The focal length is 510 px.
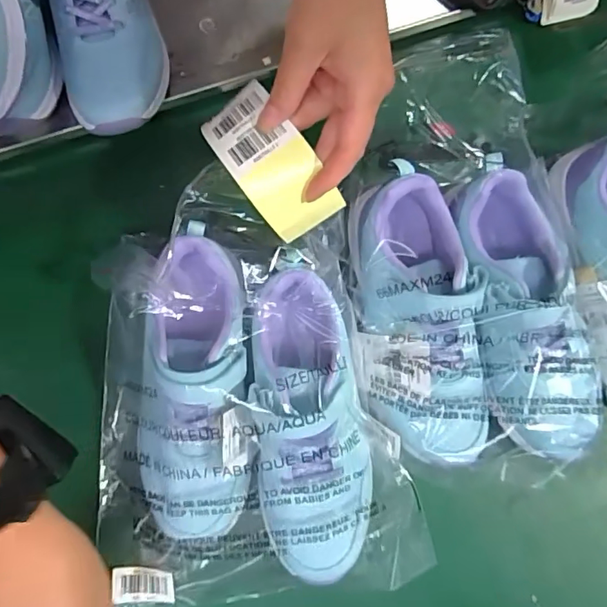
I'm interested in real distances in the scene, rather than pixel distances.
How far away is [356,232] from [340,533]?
238 mm

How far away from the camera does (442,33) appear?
50.5 cm

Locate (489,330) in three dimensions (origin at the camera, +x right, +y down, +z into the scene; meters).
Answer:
(0.140, 0.018, 0.397)

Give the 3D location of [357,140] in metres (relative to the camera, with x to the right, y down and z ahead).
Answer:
(0.032, -0.100, 0.300)

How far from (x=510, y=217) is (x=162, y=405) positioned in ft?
1.07

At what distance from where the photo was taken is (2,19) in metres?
0.34

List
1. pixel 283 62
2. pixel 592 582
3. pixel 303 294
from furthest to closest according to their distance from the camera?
pixel 592 582, pixel 303 294, pixel 283 62

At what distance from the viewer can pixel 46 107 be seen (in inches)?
16.28

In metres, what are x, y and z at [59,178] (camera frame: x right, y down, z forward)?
(-0.242, -0.125, 0.478)

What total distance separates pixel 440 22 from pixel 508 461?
41.3 centimetres

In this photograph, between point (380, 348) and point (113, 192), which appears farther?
point (113, 192)

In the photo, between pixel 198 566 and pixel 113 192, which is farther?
pixel 113 192

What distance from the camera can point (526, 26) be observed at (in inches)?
19.87

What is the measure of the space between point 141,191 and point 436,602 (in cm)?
45.1

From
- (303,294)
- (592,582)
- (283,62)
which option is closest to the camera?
(283,62)

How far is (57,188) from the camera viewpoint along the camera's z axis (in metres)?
0.48

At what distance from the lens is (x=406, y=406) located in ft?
1.33

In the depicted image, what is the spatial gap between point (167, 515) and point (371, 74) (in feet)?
1.09

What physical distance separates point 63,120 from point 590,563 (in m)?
0.59

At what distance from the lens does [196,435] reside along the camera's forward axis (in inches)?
14.95

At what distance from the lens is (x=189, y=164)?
465 millimetres

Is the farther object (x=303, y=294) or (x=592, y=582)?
(x=592, y=582)

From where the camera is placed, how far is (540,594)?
0.44 metres
